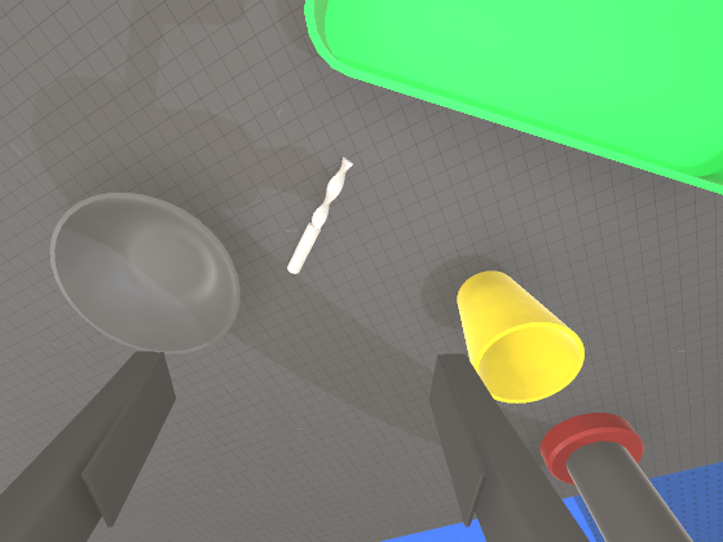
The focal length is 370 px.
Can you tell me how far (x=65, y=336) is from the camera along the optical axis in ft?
1.028

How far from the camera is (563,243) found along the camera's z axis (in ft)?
0.933

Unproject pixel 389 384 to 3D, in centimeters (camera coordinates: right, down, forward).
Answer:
(2.6, 10.7, 34.9)

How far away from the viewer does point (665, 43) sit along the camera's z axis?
0.731ft

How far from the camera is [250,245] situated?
0.277 m

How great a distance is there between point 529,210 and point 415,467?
0.989 feet

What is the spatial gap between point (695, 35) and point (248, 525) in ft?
2.020

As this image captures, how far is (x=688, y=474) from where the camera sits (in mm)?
1576

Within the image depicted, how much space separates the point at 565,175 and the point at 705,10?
0.102 m

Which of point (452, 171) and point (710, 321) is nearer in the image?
point (452, 171)

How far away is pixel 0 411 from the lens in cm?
35.6

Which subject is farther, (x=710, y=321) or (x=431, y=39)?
(x=710, y=321)

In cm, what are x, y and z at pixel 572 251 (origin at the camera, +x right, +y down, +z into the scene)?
(15.7, -1.4, 28.8)

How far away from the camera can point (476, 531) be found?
1.201 metres

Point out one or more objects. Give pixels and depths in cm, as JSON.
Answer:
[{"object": "bowl", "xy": [145, 273], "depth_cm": 28.1}, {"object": "cup", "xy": [523, 351], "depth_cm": 27.6}]

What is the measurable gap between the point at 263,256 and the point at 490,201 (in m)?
0.171

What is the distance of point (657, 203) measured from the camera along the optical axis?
27.2cm

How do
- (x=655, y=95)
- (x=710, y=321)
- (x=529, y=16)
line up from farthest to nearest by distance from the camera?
(x=710, y=321) → (x=655, y=95) → (x=529, y=16)
